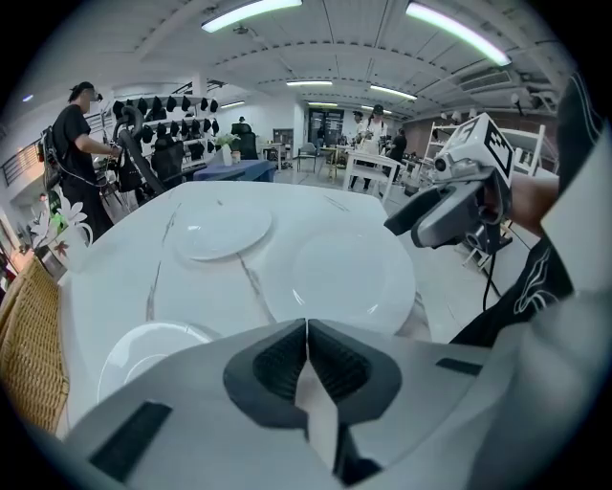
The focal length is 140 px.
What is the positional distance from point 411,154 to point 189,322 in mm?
5896

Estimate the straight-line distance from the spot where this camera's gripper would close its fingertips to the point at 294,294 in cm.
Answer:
3.4

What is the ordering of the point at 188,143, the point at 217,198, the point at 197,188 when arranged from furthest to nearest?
1. the point at 188,143
2. the point at 197,188
3. the point at 217,198

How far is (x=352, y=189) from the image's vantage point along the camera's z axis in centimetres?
262.7

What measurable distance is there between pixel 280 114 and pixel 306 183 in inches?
114.41

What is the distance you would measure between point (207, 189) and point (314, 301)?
453 millimetres

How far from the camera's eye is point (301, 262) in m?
0.171

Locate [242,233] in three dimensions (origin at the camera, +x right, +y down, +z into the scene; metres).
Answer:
(-0.095, -0.020, 0.209)

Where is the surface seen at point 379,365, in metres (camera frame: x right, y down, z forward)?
(0.030, 0.047, 0.044)

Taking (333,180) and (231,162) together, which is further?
(333,180)

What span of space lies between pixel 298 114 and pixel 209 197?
5248mm

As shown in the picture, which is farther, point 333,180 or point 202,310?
point 333,180

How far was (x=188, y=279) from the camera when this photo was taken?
14.0 centimetres

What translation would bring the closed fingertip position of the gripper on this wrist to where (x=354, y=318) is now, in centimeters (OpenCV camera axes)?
(3.8, 1.2, 1.1)

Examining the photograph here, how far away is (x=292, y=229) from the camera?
22.4cm

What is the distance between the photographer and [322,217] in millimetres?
256

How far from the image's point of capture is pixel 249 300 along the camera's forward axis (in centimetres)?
13.0

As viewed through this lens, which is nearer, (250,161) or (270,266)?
(270,266)

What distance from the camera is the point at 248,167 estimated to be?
42.48 inches

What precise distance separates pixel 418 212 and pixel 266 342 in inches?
8.96

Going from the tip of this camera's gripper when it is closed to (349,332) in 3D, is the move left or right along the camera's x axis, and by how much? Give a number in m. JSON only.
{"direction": "right", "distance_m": 0.019}

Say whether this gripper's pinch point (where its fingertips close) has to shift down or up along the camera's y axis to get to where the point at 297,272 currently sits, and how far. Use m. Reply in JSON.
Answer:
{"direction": "up", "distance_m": 0.025}

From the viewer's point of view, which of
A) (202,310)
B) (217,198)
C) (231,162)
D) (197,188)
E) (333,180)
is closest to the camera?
(202,310)

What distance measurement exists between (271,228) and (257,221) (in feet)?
0.101

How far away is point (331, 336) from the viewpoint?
0.250ft

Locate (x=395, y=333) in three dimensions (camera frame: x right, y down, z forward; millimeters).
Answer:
(84, 79, 108)

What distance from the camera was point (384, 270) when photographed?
6.55 inches
